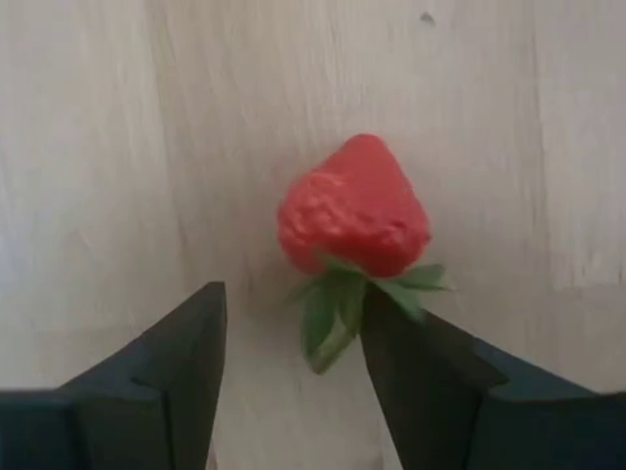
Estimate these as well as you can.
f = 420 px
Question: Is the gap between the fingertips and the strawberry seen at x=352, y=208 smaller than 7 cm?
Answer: yes

